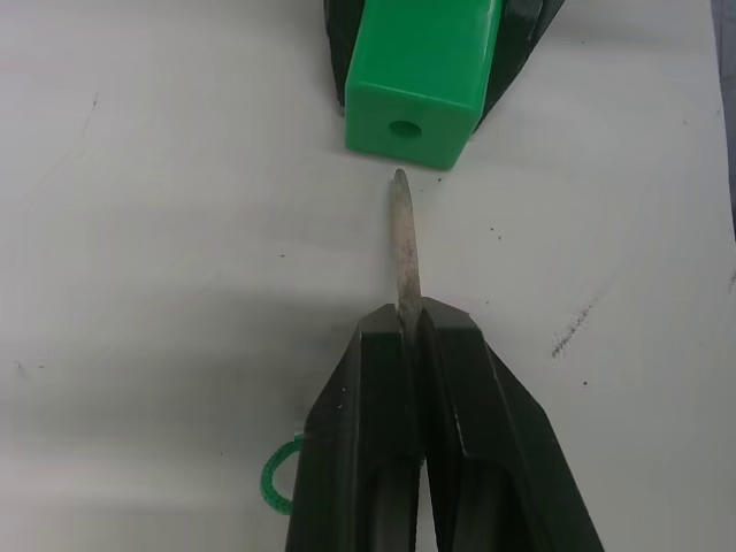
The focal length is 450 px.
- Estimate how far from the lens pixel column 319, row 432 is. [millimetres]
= 64
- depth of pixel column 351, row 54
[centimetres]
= 11
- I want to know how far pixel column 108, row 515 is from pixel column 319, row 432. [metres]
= 0.06
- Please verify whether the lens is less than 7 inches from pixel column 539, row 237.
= Yes.
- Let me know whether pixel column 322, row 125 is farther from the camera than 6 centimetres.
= Yes.
